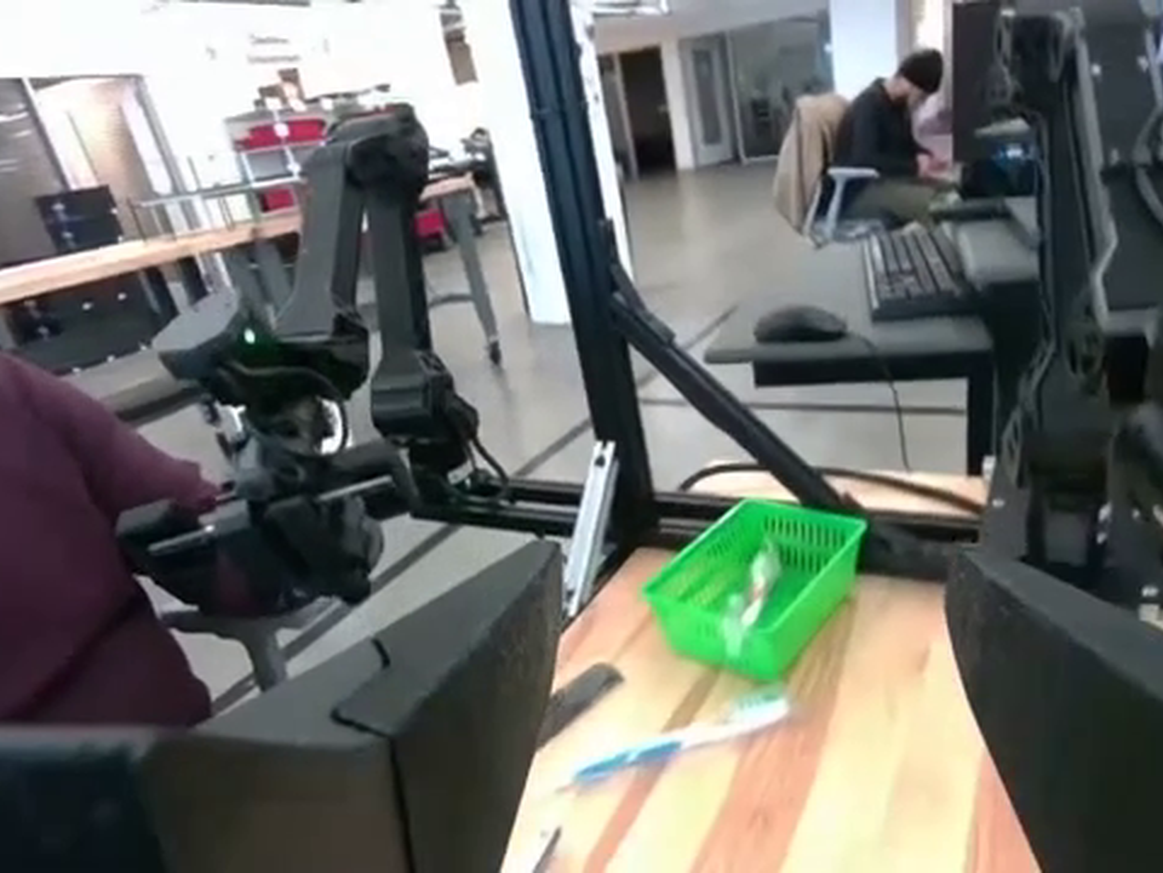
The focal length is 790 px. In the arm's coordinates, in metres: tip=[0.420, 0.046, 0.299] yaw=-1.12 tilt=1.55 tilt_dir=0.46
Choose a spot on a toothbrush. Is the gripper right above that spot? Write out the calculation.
Toothbrush: at (759, 711)
Spot straight below the gripper: below the image
Error right in the image ≈ -0.002 m
Error up in the image ≈ 0.315 m
Image right, in the arm's axes = (cos(yaw), sin(yaw)) = (cos(-1.12), sin(-1.12)) = (0.436, -0.900)
Image up, in the arm's axes = (-sin(yaw), cos(yaw)) = (0.900, 0.436)
Move = error right × image right + error up × image up = -0.002 × (0.436, -0.900) + 0.315 × (0.900, 0.436) = (0.283, 0.139) m
Goal = tip + move = (0.420, 0.046) + (0.283, 0.139) = (0.703, 0.185) m
Distance to move = √(0.283² + 0.139²) = 0.315 m
Lined up (within 0.02 m)? 0.315 ≥ 0.02, so no
